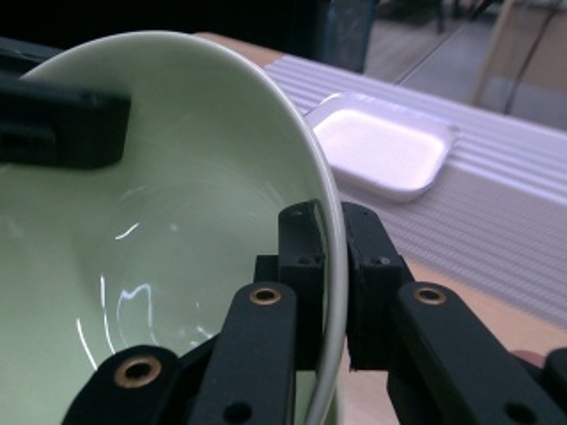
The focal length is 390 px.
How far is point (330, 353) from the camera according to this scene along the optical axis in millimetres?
74

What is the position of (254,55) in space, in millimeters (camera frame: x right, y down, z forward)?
(-44, -240, 589)

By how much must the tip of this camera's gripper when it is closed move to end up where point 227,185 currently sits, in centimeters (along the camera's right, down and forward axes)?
(-3.5, -2.0, 4.7)

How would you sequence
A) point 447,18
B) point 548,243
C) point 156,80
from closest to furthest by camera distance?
point 156,80 → point 548,243 → point 447,18

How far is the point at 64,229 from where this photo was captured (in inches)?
6.60

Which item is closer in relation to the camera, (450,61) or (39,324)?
(39,324)

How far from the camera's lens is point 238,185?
0.156m

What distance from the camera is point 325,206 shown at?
0.276ft

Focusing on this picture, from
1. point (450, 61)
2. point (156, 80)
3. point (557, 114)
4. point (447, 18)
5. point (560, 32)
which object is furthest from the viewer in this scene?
point (447, 18)

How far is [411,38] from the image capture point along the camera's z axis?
278.6 centimetres

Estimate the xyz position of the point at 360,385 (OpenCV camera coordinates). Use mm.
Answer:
(43, 97, 213)

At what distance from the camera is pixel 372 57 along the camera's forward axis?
244.6cm

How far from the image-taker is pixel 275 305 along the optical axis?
0.227 ft

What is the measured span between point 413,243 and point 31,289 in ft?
0.815

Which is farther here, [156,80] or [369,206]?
[369,206]

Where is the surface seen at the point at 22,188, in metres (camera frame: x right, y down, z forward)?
(-0.106, -0.010, 0.157)

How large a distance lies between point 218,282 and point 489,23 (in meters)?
3.836

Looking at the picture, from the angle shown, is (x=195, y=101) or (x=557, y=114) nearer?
(x=195, y=101)

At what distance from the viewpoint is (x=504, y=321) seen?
24.8cm

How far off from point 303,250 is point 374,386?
0.546ft

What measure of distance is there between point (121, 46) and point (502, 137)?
436mm

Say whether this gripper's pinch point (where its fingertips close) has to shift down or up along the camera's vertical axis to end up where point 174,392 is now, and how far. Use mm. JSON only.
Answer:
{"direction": "down", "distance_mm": 18}

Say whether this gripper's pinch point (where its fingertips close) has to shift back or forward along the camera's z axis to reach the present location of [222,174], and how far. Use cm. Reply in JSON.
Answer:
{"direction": "forward", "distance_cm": 4.7}

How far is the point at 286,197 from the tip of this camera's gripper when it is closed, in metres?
0.027

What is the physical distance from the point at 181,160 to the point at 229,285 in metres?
0.056

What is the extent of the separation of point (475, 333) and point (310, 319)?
0.100ft

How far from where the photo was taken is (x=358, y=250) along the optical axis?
3.15 inches
